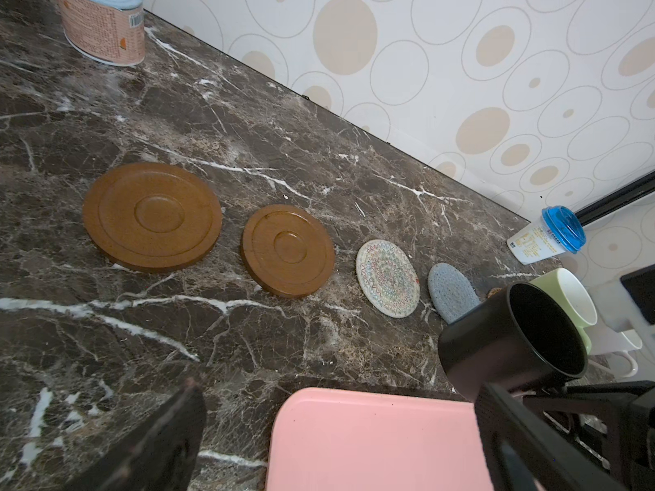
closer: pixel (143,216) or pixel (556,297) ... pixel (143,216)
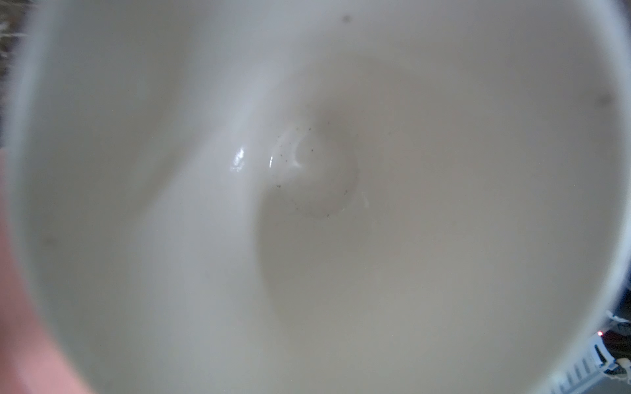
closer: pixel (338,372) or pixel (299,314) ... pixel (338,372)
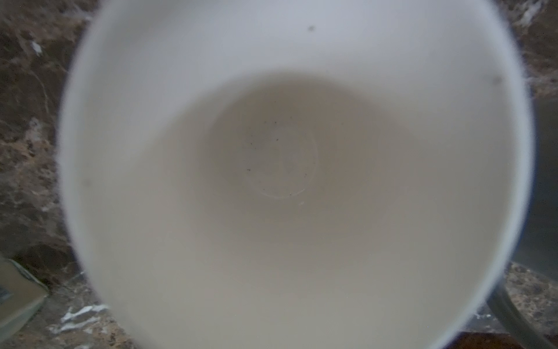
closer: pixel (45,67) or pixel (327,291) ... pixel (327,291)
